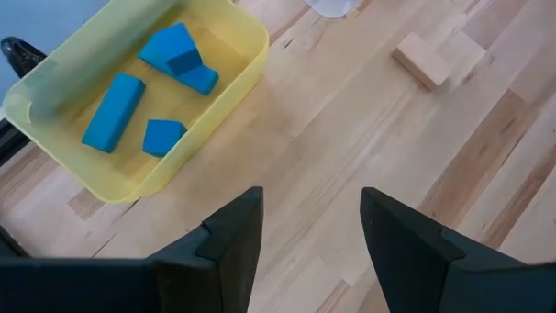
Tell me the horizontal and vertical moves to align the end effector with the yellow bin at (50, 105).
A. left 0.220 m and up 0.005 m
B. right 0.220 m and up 0.005 m
Answer: A
sideways move needed to align with the blue bar block at (105, 129)?
A. left 0.178 m
B. right 0.178 m
Answer: A
How far in the gripper's pointing direction does the blue bar block at (105, 129) lie beyond the fingertips?
A. 0.276 m
B. 0.162 m
C. 0.471 m
D. 0.095 m
Answer: B
What's the depth of the yellow bin in this frame?
A. 0.257 m
B. 0.157 m
Answer: A
